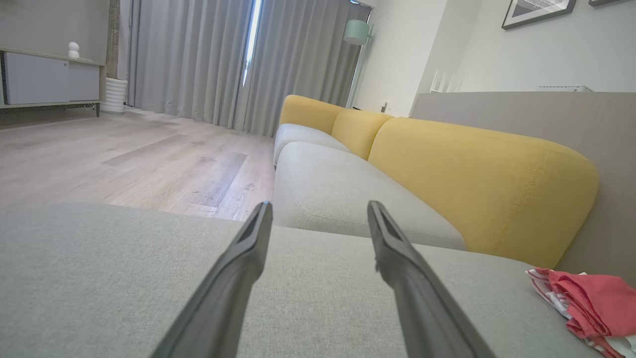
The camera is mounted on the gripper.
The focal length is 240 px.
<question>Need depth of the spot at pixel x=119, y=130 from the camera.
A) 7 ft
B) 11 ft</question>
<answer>A</answer>
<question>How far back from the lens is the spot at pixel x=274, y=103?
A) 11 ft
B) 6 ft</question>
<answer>A</answer>
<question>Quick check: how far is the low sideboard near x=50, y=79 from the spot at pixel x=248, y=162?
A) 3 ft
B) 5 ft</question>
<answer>B</answer>
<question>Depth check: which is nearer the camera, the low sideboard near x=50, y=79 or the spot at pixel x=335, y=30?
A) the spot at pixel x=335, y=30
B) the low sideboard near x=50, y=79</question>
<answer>B</answer>
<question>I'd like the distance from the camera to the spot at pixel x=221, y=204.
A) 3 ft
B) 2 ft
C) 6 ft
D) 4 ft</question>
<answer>D</answer>
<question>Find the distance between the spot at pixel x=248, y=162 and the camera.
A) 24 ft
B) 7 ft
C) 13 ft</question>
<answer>B</answer>
